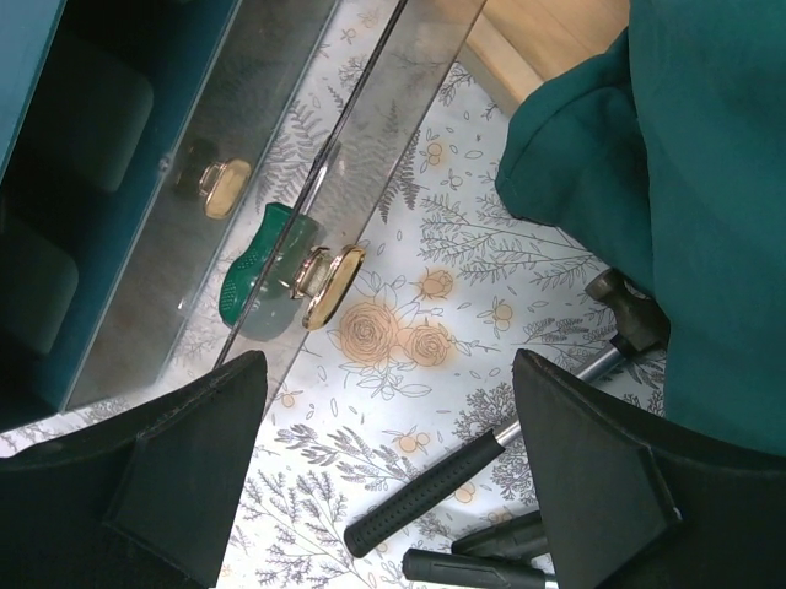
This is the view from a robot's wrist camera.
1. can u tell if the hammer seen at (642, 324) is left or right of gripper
right
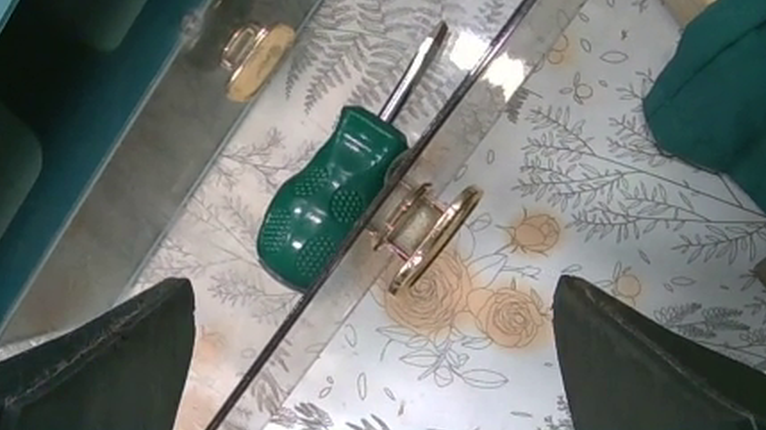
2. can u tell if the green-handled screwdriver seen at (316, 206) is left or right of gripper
left
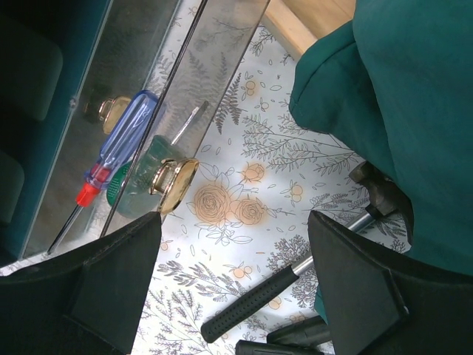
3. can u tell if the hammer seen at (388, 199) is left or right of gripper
right
